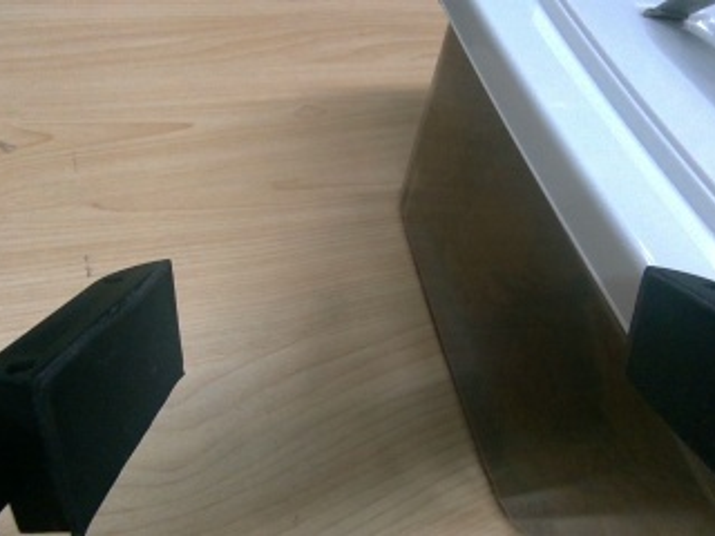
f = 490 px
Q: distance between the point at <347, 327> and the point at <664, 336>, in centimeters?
about 16.2 cm
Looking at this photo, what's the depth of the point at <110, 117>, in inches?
about 10.7 in
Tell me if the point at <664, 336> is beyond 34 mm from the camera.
yep
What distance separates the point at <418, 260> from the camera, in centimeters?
about 25.3 cm
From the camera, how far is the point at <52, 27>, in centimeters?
about 30.2 cm
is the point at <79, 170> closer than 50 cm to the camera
yep
